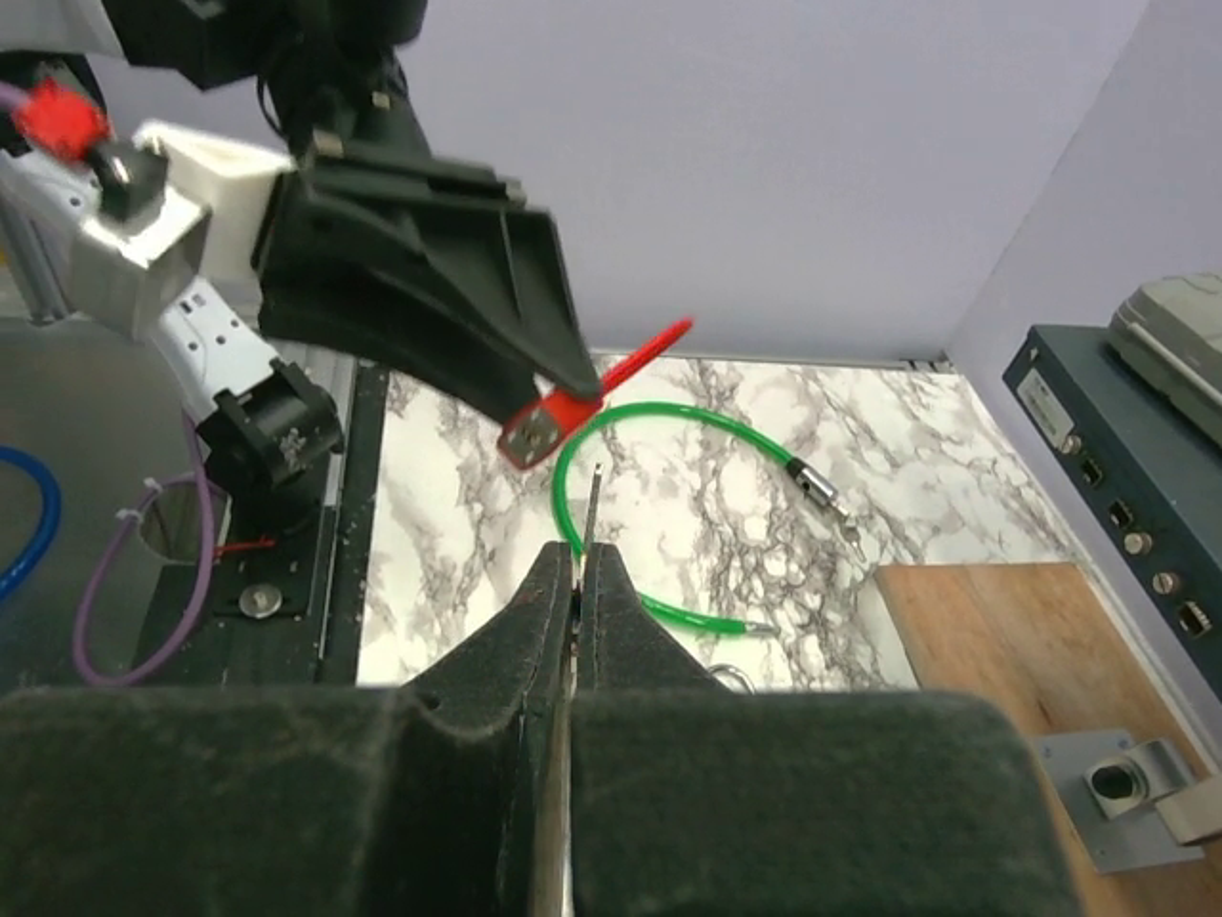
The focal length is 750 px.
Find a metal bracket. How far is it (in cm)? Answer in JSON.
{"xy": [1110, 778], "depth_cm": 54.8}
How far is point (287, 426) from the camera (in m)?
0.526
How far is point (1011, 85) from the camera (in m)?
0.748
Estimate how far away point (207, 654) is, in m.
0.540
